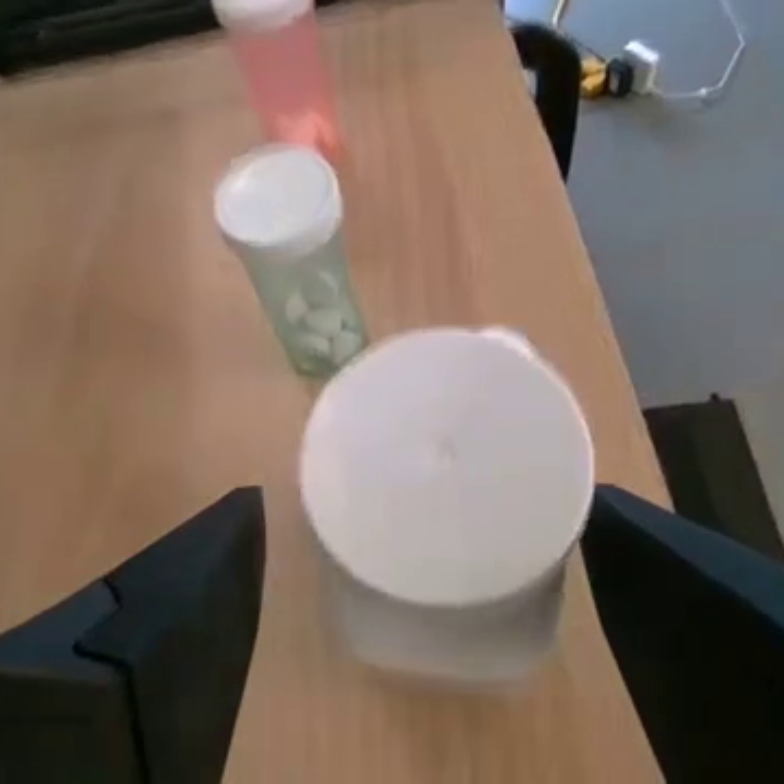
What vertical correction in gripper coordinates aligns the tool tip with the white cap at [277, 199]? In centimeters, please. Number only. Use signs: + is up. 4.2
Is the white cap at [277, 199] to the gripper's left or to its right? left
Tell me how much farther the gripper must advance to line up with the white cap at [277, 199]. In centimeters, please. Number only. 5.6
